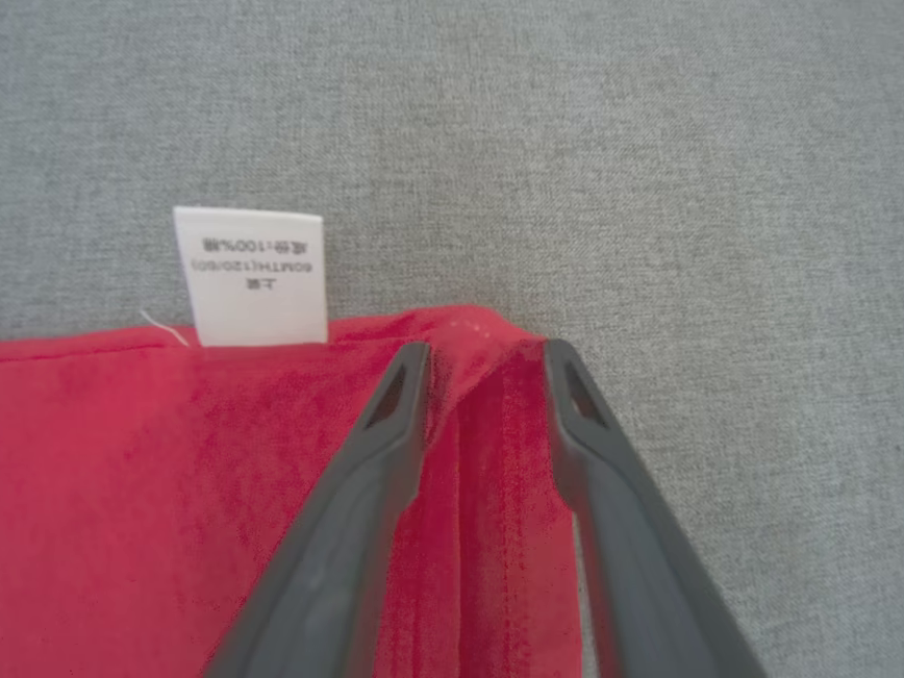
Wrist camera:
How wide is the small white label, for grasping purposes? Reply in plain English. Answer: Close to 1.0 inches.
